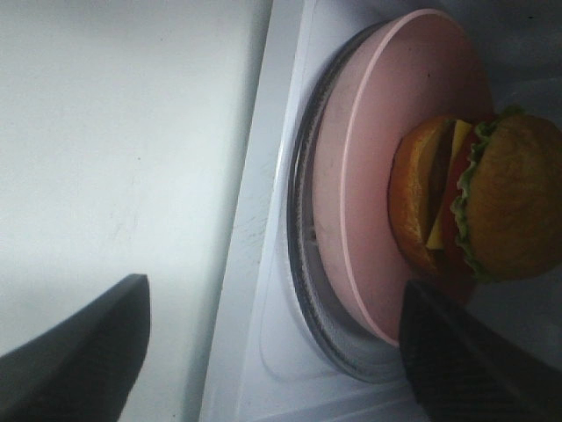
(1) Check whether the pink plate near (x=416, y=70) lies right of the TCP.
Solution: Yes.
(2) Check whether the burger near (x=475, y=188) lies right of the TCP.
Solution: Yes.
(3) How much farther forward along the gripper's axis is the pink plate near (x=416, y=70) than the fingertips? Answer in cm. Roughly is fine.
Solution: The pink plate near (x=416, y=70) is 20 cm ahead.
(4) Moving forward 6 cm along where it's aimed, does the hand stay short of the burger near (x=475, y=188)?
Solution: Yes.
